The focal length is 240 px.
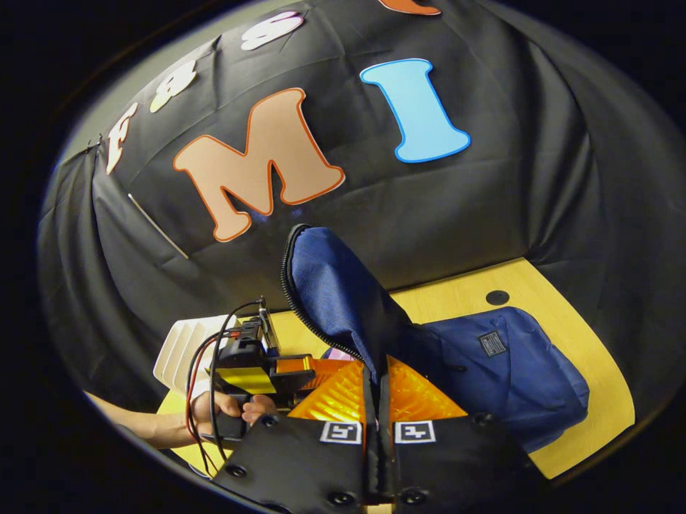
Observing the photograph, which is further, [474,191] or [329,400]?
[474,191]

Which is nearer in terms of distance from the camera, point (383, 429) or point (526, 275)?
point (383, 429)

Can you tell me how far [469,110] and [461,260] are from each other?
37.3 cm

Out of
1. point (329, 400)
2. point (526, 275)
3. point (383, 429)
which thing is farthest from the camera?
point (526, 275)

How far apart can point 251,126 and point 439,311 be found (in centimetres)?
57.4

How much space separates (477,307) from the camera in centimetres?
38.9

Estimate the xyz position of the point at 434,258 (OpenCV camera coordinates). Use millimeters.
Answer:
(200, 4, 472)

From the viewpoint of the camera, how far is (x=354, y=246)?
0.480 m

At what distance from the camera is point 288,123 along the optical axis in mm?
354

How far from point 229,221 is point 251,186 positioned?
111 mm

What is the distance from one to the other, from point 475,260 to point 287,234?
0.427 meters

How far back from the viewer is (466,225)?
16.46 inches

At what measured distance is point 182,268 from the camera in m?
0.599

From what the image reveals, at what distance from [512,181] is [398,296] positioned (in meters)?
0.398

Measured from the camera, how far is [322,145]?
37.7 cm

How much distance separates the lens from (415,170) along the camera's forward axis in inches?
14.92

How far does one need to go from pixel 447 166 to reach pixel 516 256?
1.002 feet

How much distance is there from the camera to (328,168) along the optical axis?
0.399 metres

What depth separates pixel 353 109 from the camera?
336 mm

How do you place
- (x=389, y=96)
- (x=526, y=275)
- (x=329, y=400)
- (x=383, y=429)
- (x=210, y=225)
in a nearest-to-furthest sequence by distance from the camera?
(x=383, y=429), (x=329, y=400), (x=389, y=96), (x=526, y=275), (x=210, y=225)

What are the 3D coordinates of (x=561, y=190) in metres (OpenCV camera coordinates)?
(0.479, -0.182, 0.315)

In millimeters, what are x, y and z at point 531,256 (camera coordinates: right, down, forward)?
(463, -5, 427)

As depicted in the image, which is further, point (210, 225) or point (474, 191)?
point (210, 225)
